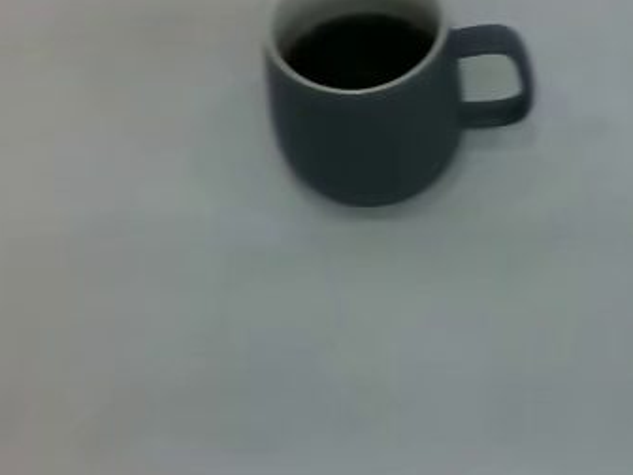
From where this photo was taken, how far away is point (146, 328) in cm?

55.0

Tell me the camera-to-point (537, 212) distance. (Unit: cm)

57.1

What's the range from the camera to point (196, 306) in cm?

55.5

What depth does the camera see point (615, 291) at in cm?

54.3

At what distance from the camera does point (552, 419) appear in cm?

51.0

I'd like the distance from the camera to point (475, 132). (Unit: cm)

60.0

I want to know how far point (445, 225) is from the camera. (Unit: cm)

57.1

